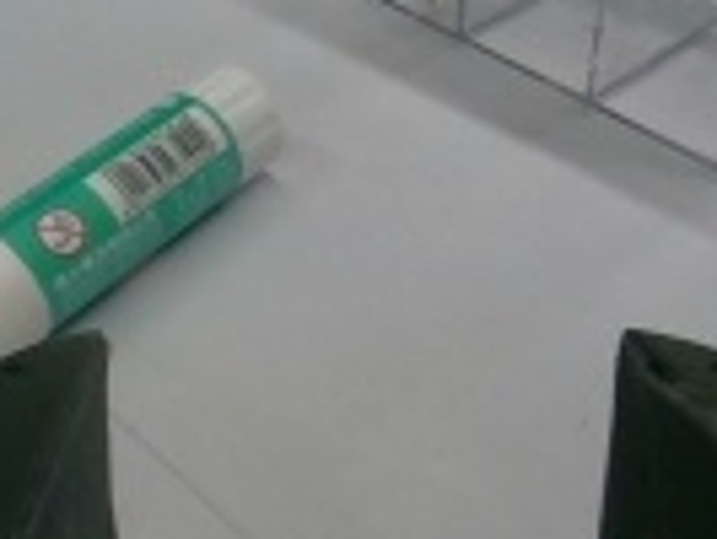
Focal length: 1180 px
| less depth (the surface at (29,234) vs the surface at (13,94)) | The surface at (29,234) |
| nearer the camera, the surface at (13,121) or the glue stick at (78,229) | The glue stick at (78,229) |
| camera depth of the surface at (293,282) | 24.2 centimeters |
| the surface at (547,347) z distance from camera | 22.7 centimeters |
